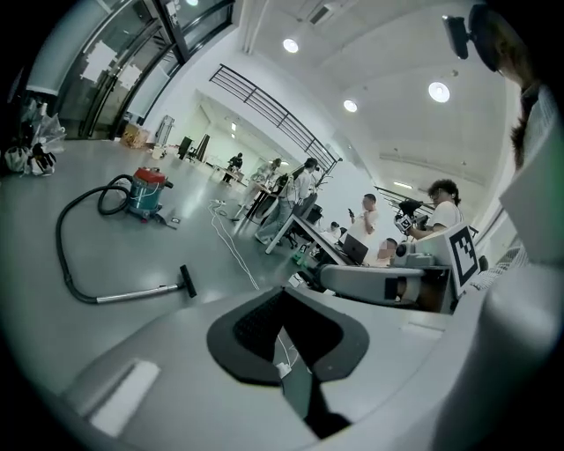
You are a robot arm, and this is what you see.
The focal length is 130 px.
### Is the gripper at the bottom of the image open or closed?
It appears open

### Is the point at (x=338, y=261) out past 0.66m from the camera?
Yes

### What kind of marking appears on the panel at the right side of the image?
A black-and-white square marker pattern

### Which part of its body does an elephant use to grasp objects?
Its trunk

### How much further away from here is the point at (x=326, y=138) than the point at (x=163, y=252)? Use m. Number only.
4.49

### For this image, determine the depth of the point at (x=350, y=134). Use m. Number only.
5.44

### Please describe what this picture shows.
A wide-angle view of a bright indoor room shows a vacuum cleaner with a long hose on a grey floor, several people near tables, and a dark gripper in the foreground.

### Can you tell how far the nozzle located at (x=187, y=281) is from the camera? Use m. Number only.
0.75

